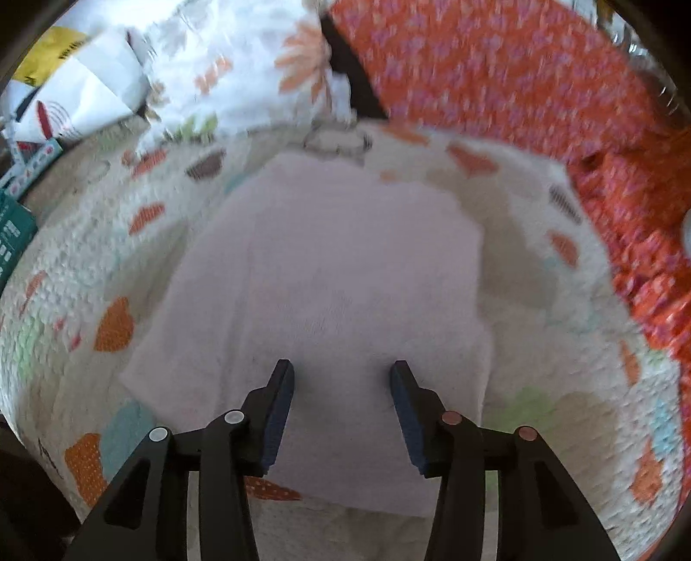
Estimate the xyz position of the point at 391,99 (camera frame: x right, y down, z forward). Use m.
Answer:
(0.094, -0.374, 0.393)

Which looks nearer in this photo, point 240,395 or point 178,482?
point 178,482

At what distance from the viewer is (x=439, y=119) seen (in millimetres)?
403

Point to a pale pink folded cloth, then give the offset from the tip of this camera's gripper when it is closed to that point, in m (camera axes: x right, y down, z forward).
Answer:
(337, 276), offset (-0.003, -0.048, 0.020)

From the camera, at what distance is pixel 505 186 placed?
0.962 ft

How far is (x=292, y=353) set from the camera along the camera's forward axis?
0.129 metres

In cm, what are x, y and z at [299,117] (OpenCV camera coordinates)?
(-6.8, -29.7, 36.1)

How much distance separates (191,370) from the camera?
12.4cm

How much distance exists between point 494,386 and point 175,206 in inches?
15.36

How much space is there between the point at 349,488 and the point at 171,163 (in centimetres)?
48.9

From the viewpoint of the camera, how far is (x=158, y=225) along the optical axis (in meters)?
0.262

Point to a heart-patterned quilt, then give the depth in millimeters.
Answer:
(540,259), 234 millimeters

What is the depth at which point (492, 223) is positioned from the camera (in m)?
0.255

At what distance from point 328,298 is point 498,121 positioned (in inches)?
20.02

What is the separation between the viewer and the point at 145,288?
207mm

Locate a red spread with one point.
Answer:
[648,259]

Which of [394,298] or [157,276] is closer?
[394,298]

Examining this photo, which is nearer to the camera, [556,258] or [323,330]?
[323,330]

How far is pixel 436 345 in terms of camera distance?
5.07 inches

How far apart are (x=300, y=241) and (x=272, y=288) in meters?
0.038
